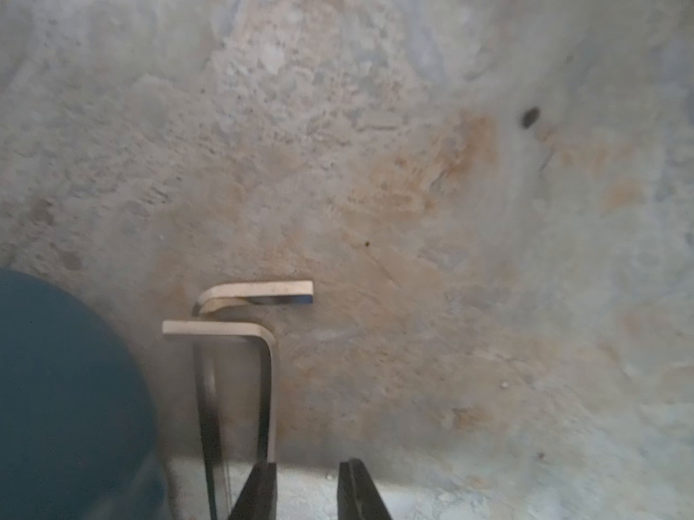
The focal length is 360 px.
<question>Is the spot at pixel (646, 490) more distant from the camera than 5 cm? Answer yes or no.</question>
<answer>yes</answer>
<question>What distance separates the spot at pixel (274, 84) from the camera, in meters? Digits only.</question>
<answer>0.079</answer>
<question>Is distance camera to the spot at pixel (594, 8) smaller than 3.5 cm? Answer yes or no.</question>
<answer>no</answer>
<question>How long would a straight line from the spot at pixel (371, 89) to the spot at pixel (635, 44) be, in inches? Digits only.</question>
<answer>2.0</answer>
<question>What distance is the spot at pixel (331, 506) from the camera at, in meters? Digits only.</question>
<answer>0.104</answer>
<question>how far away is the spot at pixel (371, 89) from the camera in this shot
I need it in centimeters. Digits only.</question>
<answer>7.9</answer>
